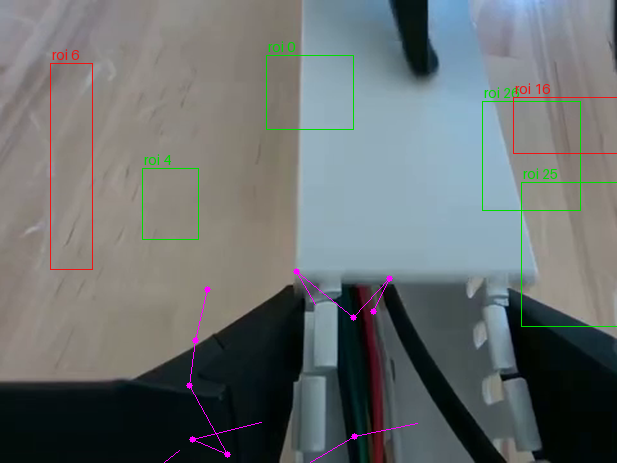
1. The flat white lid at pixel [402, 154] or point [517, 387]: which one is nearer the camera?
point [517, 387]
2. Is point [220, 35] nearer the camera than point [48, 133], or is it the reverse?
point [48, 133]
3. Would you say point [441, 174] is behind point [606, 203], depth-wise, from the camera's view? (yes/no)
no
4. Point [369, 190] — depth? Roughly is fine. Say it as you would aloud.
ten centimetres
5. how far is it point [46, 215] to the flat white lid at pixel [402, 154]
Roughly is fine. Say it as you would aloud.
twelve centimetres
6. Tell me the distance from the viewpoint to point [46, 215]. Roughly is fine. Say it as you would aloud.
fourteen centimetres
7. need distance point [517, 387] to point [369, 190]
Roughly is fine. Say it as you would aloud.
five centimetres
